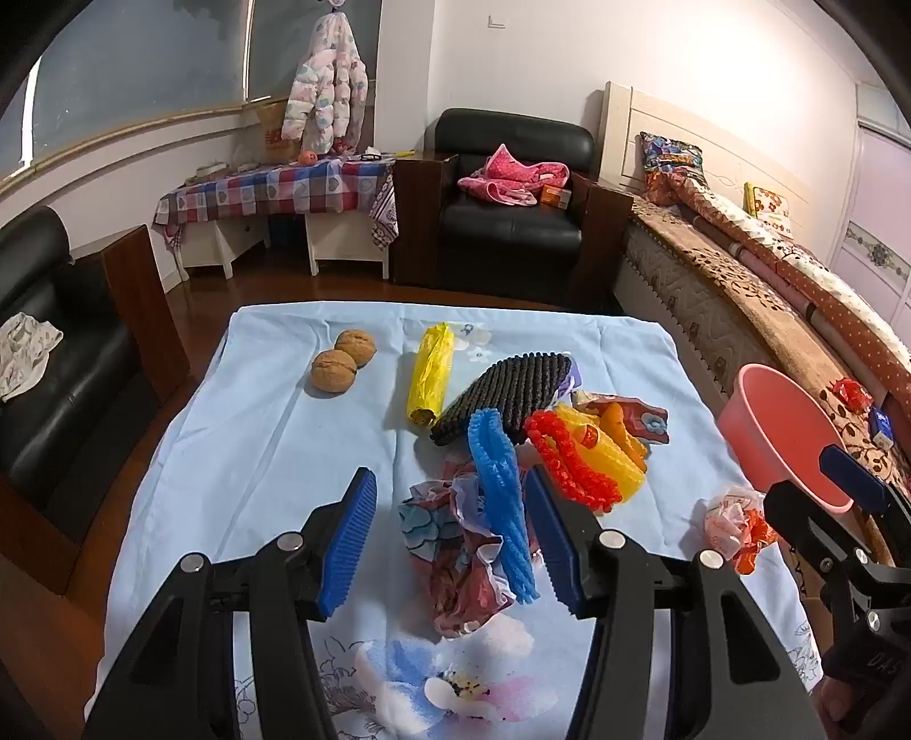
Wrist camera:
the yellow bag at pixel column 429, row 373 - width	3 cm
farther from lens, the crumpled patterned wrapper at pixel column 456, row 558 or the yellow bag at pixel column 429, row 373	the yellow bag
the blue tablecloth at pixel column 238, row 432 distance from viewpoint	24 cm
